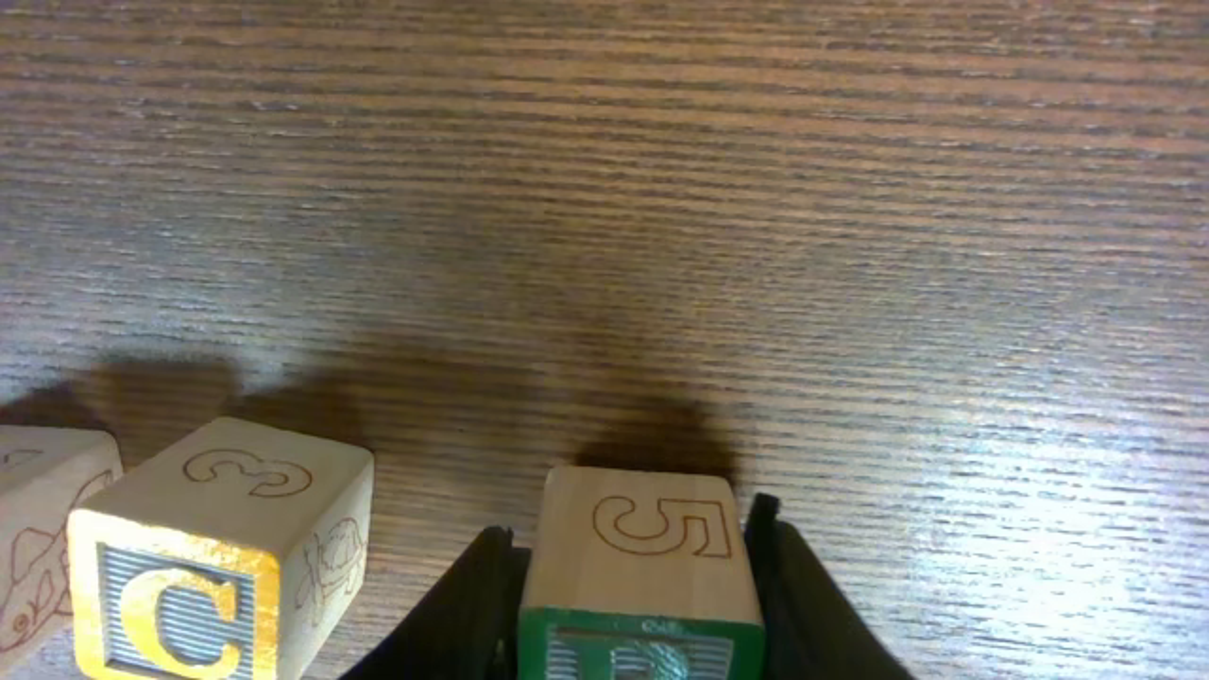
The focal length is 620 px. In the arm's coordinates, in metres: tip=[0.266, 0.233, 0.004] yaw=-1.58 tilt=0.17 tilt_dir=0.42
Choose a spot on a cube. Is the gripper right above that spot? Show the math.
Cube: pixel (61, 463)
Going straight down, the gripper lands at: (597, 562)
Error right in the picture ≈ -0.090 m
Error up in the picture ≈ 0.011 m
Picture right, in the arm's axes = (cos(yaw), sin(yaw)) = (cos(-1.58), sin(-1.58)) = (-0.009, -1.000)
Picture up, in the arm's axes = (-sin(yaw), cos(yaw)) = (1.000, -0.009)
Move = error right × picture right + error up × picture up = -0.090 × (-0.009, -1.000) + 0.011 × (1.000, -0.009) = (0.012, 0.090) m
Goal = tip + move = (0.266, 0.233) + (0.012, 0.090) = (0.278, 0.323) m
Length of the move = √(0.012² + 0.090²) = 0.091 m
Lined up (within 0.02 m)? 0.091 ≥ 0.02, so no
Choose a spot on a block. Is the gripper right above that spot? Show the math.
Block: pixel (216, 546)
Going straight down, the gripper lands at: (597, 562)
Error right in the picture ≈ -0.050 m
Error up in the picture ≈ 0.011 m
Picture right, in the arm's axes = (cos(yaw), sin(yaw)) = (cos(-1.58), sin(-1.58)) = (-0.009, -1.000)
Picture up, in the arm's axes = (-sin(yaw), cos(yaw)) = (1.000, -0.009)
Move = error right × picture right + error up × picture up = -0.050 × (-0.009, -1.000) + 0.011 × (1.000, -0.009) = (0.011, 0.050) m
Goal = tip + move = (0.266, 0.233) + (0.011, 0.050) = (0.277, 0.283) m
Length of the move = √(0.011² + 0.050²) = 0.051 m
Lined up (within 0.02 m)? 0.051 ≥ 0.02, so no
